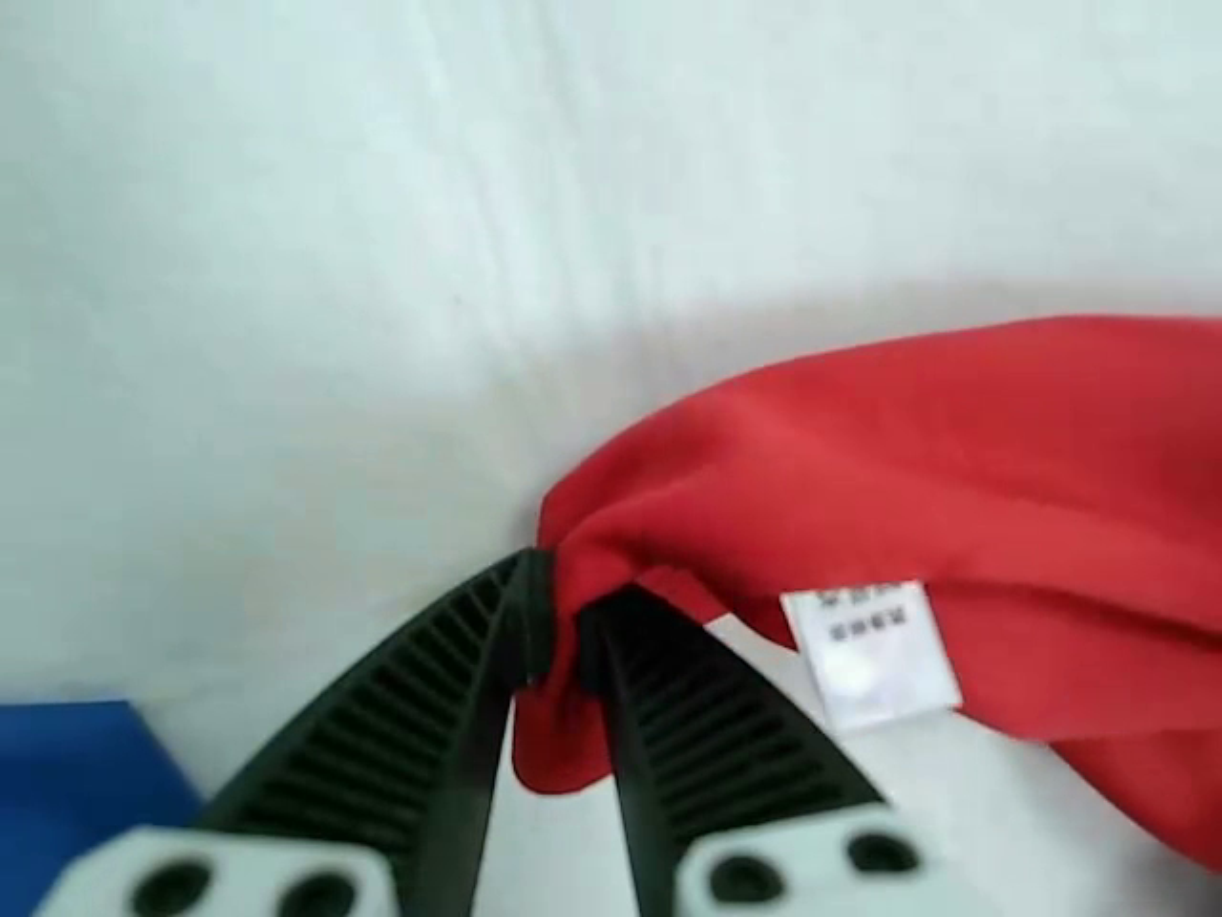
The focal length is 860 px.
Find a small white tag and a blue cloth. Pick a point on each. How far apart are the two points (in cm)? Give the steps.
Small white tag: pixel (871, 648), depth ~ 12.8 cm
Blue cloth: pixel (86, 774), depth ~ 15.9 cm
Offset across the image ~ 13.9 cm
Depth offset = 15.9 - 12.8 = 3.1 cm
Straight-line distance = sqrt(offset across the image**2 + depth offset**2) = sqrt(13.9**2 + 3.1**2) = 14.2 cm
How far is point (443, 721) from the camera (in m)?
0.097
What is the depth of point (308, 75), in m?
0.126
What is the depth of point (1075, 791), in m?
0.153
